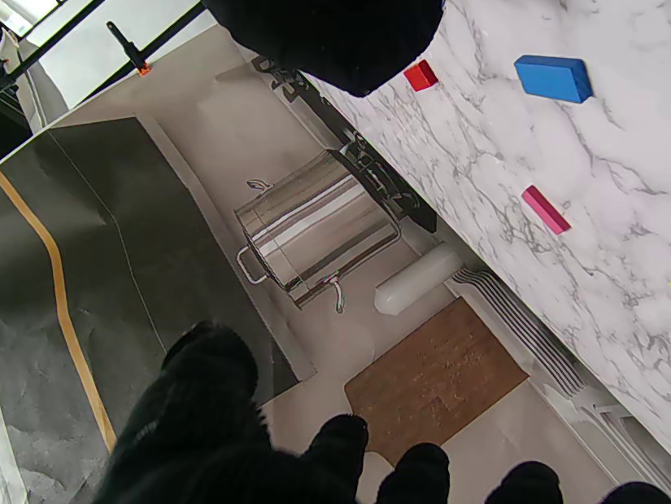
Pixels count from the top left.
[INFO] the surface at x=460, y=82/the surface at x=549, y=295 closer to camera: The surface at x=460, y=82
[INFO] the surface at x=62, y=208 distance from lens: 1.007 m
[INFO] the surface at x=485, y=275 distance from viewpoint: 0.706 m
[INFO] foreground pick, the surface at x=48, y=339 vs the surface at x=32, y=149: The surface at x=48, y=339
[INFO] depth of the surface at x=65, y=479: 0.747 m
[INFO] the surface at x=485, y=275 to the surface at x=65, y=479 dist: 0.760 m
